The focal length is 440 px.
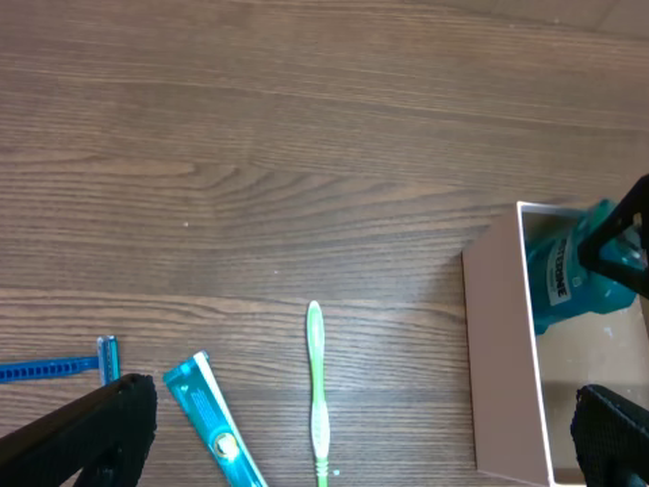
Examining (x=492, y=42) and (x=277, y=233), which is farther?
(x=492, y=42)

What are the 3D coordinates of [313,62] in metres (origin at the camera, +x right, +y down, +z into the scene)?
(-0.011, -0.192, 0.468)

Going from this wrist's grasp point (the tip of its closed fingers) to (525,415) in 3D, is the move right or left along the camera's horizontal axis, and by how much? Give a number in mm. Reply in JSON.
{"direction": "right", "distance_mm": 121}

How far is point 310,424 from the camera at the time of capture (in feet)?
1.094

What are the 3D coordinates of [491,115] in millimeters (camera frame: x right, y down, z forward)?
(184, -141, 469)

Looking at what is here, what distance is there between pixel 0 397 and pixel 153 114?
25.7cm

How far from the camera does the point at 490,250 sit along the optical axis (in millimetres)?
341

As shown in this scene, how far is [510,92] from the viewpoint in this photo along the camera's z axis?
48.5 centimetres

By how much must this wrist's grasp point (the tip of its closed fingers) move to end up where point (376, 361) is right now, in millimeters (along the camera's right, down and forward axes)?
(36, 63, 262)

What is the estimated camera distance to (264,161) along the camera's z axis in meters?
0.416

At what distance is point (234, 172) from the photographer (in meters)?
0.409

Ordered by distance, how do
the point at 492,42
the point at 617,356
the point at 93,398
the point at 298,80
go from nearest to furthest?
1. the point at 93,398
2. the point at 617,356
3. the point at 298,80
4. the point at 492,42

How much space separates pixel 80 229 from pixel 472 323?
1.092 feet

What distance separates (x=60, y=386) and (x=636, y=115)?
0.641 meters

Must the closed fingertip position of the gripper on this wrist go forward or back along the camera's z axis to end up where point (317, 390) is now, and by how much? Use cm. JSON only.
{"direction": "forward", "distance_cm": 24.1}

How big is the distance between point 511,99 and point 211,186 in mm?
342

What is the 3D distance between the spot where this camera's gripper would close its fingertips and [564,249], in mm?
261

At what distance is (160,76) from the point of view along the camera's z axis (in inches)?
17.35

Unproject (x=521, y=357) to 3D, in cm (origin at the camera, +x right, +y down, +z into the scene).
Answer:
(13.1, 7.6, 28.0)

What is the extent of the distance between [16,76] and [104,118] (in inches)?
3.52

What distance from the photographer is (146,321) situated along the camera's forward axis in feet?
1.152

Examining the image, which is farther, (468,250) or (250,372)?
(468,250)

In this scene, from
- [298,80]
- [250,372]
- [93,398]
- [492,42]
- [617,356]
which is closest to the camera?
[93,398]

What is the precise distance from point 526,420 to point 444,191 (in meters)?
0.228

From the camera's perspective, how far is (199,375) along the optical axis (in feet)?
1.086

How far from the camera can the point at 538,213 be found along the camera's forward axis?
1.024 feet

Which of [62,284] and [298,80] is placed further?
[298,80]
